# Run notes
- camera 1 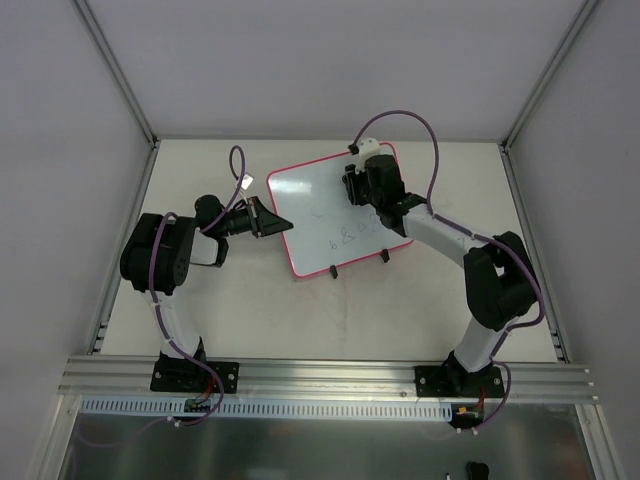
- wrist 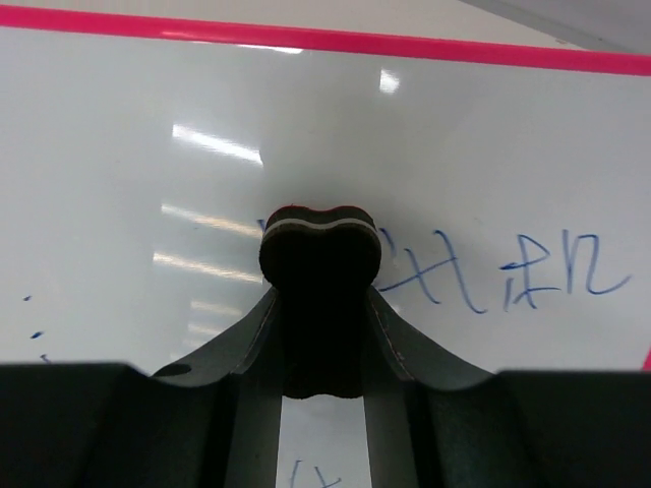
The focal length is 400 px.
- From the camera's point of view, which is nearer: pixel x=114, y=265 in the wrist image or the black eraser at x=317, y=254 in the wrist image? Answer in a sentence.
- The black eraser at x=317, y=254 in the wrist image is the nearer one.
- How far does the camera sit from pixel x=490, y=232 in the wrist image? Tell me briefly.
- 14.6 centimeters, roughly.
